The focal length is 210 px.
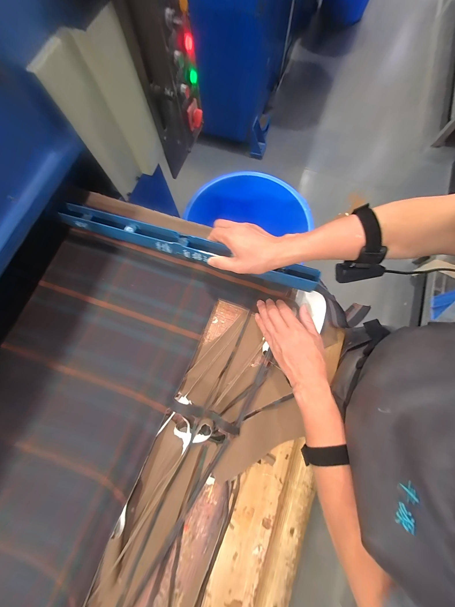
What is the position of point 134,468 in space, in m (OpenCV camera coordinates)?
(-0.154, 0.271, 0.353)

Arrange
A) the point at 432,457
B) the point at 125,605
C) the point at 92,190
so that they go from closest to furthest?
1. the point at 432,457
2. the point at 125,605
3. the point at 92,190

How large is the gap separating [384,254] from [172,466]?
473mm

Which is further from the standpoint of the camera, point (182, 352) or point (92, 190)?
point (92, 190)

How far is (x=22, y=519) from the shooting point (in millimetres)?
348

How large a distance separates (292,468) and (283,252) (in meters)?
0.375

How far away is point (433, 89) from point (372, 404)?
2386 millimetres

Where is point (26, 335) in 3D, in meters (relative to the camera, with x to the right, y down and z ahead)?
(-0.397, 0.062, 0.423)

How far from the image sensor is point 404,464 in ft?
0.679

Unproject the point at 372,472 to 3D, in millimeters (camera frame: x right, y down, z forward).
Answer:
(162, 189, 239)

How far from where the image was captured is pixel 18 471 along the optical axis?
0.363 metres

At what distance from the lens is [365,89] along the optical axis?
1486 mm

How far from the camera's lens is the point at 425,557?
0.172 metres

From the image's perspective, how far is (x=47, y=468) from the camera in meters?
0.369

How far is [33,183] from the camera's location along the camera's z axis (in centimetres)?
39.8

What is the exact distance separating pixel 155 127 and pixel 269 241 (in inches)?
18.95

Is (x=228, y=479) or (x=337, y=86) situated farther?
(x=337, y=86)

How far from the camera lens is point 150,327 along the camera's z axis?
421mm

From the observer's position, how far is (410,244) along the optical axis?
0.963 feet

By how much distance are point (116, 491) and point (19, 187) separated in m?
0.550

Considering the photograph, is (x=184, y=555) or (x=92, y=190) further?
(x=92, y=190)

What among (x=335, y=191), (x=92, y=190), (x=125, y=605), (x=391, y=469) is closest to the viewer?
(x=391, y=469)

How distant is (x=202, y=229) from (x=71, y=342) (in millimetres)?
346
